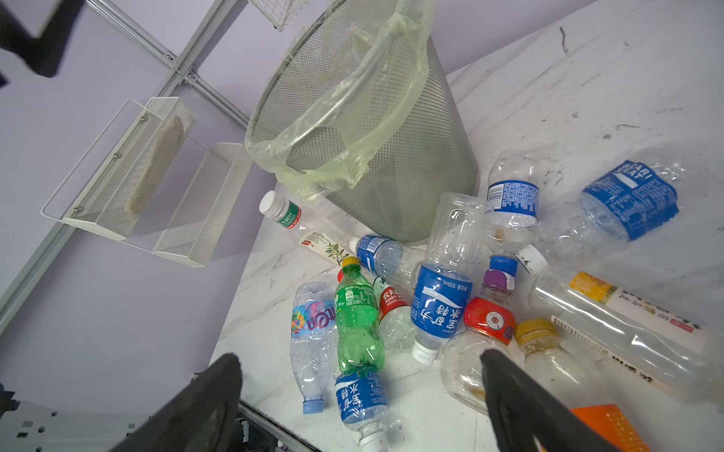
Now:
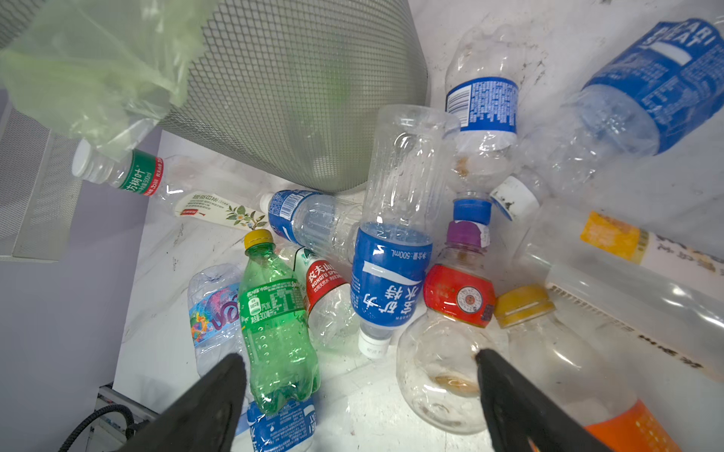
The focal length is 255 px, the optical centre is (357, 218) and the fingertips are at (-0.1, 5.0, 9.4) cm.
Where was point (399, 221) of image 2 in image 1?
[449, 263]
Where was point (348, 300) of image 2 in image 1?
[409, 317]
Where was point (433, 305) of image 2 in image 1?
[469, 323]
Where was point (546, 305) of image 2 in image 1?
[550, 332]
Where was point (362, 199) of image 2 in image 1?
[425, 246]
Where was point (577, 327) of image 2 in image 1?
[581, 358]
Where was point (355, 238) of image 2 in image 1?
[418, 271]
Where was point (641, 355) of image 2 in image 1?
[621, 379]
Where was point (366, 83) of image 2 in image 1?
[434, 177]
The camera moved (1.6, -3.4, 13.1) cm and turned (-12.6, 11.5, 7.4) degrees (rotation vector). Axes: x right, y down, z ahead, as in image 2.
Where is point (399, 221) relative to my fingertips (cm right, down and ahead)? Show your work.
In image 1: (449, 263)
Lens distortion: small, but non-square pixels can throw off triangulation
Estimated depth ≈ 20.1 cm
Right of the camera = (x − centre x) × depth ÷ focal length = (399 − 357) × 20.1 ÷ 255 = 3.3 cm
Down from the camera = (y − centre y) × depth ÷ focal length = (221 − 218) × 20.1 ÷ 255 = 0.2 cm
Offset = (right, down, depth) − fingertips = (3.3, 0.2, 20.1) − (-0.1, 5.0, 9.4) = (3.4, -4.8, 10.7) cm
If I closed now, would that point be between the fingertips? no
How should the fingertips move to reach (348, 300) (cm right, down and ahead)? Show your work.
In image 1: (409, 317)
Lens distortion: small, but non-square pixels can throw off triangulation
Estimated depth ≈ 25.1 cm
Right of the camera ≈ -0.9 cm
Down from the camera ≈ 7.6 cm
Offset = (right, down, depth) − fingertips = (-0.9, 7.6, 25.1) − (-0.1, 5.0, 9.4) = (-0.8, 2.6, 15.7) cm
If I closed now, would that point be between the fingertips? no
